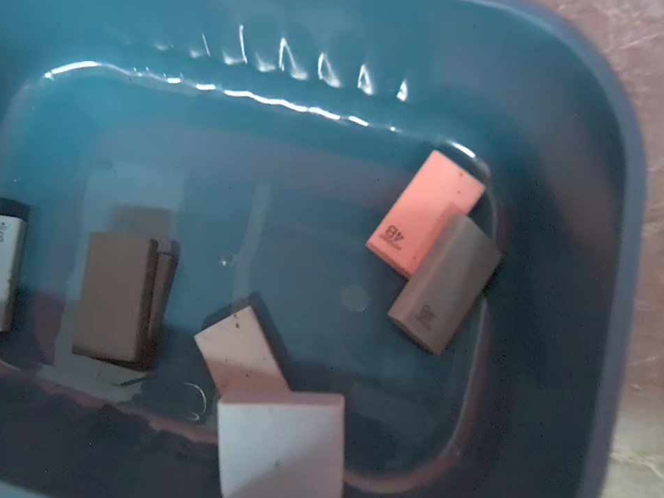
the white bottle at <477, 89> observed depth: white bottle not found
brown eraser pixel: <112, 299>
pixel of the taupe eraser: <445, 285>
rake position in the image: not found
